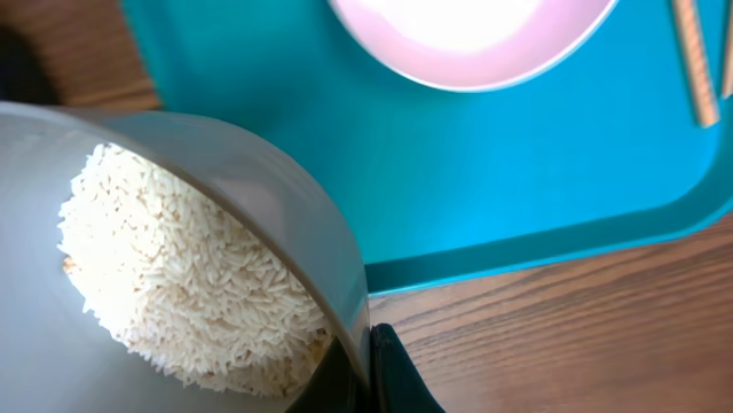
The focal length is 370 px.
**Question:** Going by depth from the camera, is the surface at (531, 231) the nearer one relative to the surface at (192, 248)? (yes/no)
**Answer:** No.

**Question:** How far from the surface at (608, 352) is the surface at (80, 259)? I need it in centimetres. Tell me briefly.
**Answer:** Roughly 31.9 centimeters in a straight line.

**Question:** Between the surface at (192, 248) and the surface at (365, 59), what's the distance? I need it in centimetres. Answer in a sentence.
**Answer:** My estimate is 13.2 centimeters.

